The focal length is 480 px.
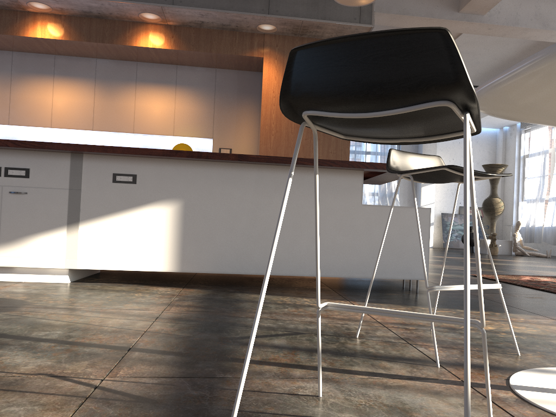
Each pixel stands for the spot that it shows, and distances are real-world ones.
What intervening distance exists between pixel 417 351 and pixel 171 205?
2.15 m

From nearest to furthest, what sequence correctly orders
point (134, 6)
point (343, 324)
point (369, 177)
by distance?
point (343, 324), point (369, 177), point (134, 6)

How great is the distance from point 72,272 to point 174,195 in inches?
36.6

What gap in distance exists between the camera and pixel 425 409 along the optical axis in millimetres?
1273

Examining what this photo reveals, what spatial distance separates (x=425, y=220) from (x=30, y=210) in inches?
111

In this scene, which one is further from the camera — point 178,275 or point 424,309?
point 178,275

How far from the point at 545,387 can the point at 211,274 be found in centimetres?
330

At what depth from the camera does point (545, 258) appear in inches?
432

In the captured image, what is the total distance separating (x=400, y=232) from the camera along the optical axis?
3630 mm

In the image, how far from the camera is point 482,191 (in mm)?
15797

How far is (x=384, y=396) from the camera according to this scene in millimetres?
1359

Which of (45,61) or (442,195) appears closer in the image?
(45,61)

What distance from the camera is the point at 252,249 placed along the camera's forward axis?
3.49 meters

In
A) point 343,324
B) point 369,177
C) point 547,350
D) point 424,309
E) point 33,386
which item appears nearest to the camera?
point 33,386

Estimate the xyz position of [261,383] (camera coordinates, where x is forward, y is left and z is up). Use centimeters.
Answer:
(143, 11, -49)

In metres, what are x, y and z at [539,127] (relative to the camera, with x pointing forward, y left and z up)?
(13.85, -6.94, 2.64)

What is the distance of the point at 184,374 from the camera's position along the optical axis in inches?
57.9

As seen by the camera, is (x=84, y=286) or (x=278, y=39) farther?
(x=278, y=39)

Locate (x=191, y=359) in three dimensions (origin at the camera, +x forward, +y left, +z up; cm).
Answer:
(164, 36, -48)

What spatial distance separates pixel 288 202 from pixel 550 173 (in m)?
12.4

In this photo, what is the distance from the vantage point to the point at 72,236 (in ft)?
11.0

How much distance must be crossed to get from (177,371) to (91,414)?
1.24ft

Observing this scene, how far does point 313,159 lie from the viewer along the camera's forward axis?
11.3ft
